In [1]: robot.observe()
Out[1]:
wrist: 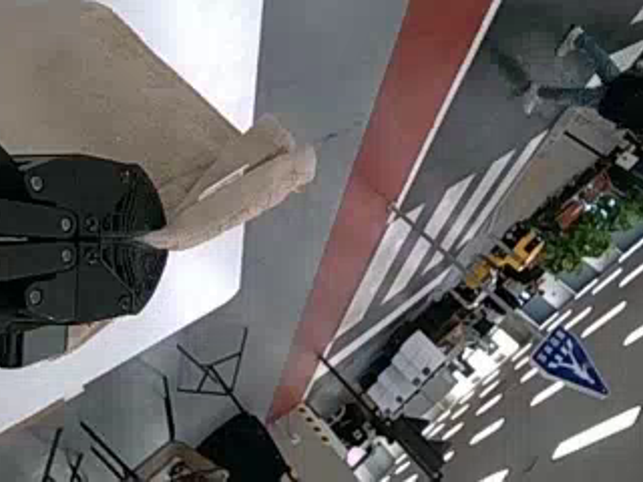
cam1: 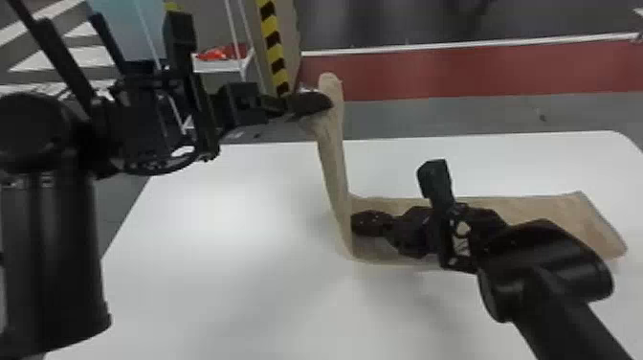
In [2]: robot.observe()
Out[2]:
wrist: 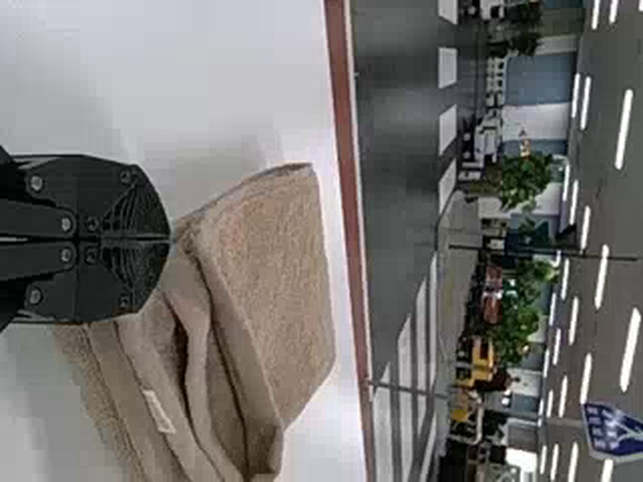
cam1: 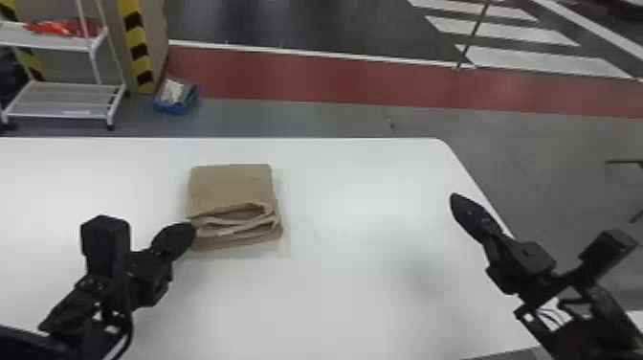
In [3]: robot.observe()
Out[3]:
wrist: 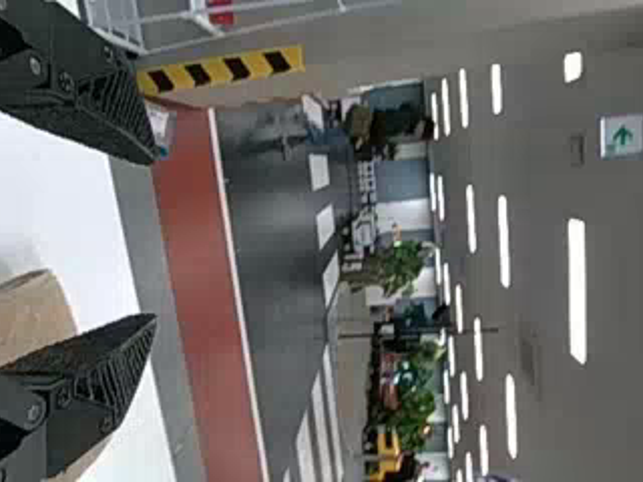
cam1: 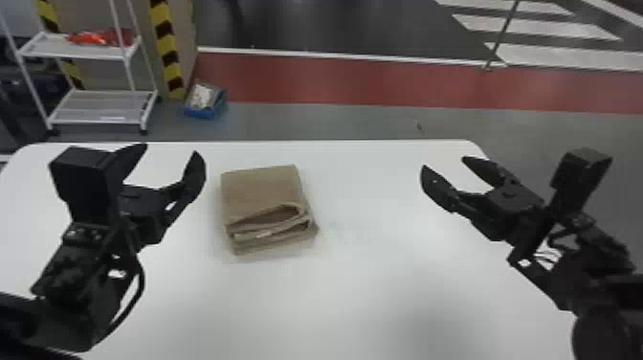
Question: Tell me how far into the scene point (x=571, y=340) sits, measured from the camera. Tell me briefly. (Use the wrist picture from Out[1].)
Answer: Looks like 313 cm.

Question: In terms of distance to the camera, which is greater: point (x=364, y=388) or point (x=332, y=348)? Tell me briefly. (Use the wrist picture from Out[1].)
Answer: Point (x=364, y=388) is more distant.

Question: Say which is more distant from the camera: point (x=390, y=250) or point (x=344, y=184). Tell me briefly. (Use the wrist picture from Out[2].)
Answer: It's point (x=390, y=250).

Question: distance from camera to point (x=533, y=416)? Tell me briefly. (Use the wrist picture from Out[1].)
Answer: It's 719 cm away.

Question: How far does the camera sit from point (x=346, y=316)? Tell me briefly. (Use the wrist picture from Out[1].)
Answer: That's 531 cm.

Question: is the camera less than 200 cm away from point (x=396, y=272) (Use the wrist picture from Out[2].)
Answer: No.

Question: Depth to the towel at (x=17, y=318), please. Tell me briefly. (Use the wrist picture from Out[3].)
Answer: About 31 cm from the camera.

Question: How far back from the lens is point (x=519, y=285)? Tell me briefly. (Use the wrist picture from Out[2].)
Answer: Estimated at 1255 cm.

